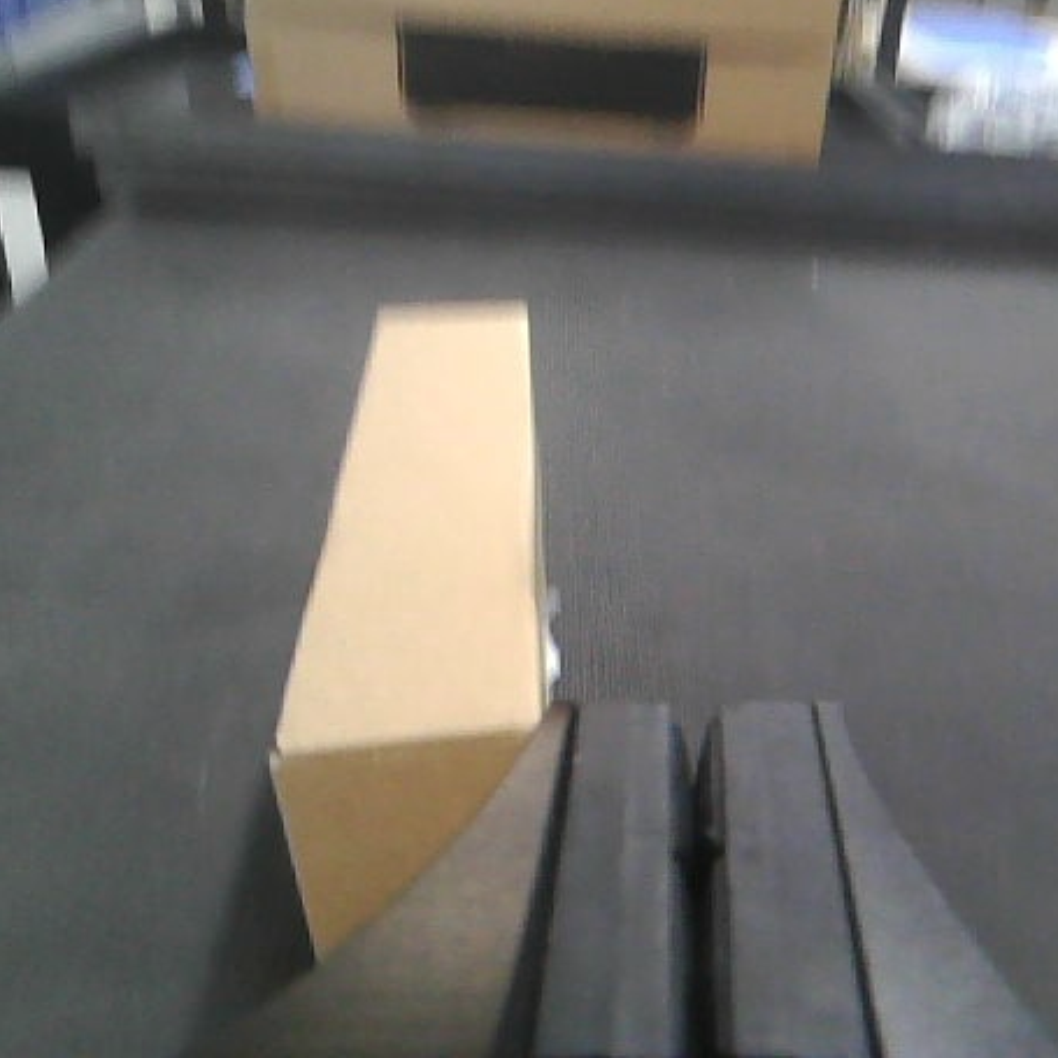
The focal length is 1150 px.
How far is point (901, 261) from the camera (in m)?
0.99
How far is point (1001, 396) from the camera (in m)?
0.77
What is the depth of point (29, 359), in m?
0.68
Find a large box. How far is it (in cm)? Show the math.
Pixel: (631, 45)
Endpoints: (252, 52), (833, 52)
Apparent size = 833 − 252 = 581 px
Actual size ≈ 47.0 cm
Distance from the camera = focal length × actual size / apparent size = 1150 × 47.0 / 581 = 93.0 cm
